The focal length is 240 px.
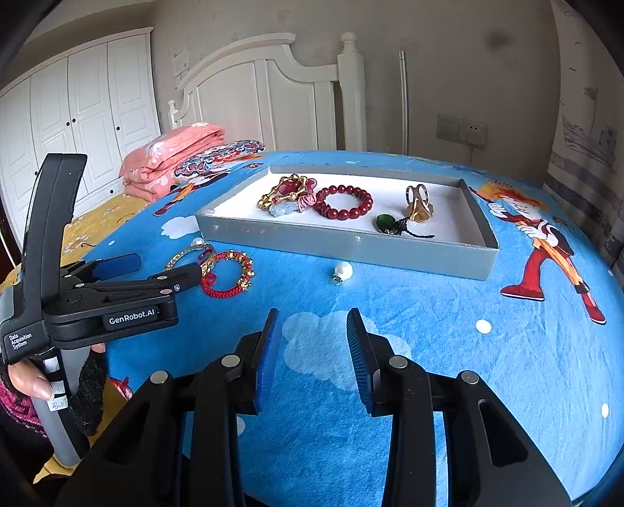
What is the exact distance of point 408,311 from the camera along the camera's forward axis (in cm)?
15.4

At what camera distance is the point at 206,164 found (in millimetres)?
736

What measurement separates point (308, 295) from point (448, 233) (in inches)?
6.26

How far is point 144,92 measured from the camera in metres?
1.385

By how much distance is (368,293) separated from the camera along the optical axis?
172 millimetres

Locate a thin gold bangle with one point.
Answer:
[192, 247]

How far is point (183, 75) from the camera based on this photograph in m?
1.200

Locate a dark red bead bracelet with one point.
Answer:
(345, 203)

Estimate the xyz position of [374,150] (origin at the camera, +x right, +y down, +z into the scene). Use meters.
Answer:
(0.235, -0.414, 0.842)

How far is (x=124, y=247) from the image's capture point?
274 mm

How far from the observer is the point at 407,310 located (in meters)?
0.155

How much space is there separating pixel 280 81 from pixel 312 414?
112.4cm

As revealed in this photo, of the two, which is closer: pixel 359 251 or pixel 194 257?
pixel 359 251

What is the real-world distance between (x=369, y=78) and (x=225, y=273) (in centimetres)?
86.9

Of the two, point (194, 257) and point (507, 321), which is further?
point (194, 257)

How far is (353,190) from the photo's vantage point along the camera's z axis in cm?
30.6

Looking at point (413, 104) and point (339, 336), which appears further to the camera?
point (413, 104)

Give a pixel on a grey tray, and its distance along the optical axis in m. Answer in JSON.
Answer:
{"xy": [343, 250], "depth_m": 0.196}

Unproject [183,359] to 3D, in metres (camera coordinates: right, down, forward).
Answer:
(-0.088, 0.069, 0.135)

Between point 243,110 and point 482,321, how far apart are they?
4.243ft
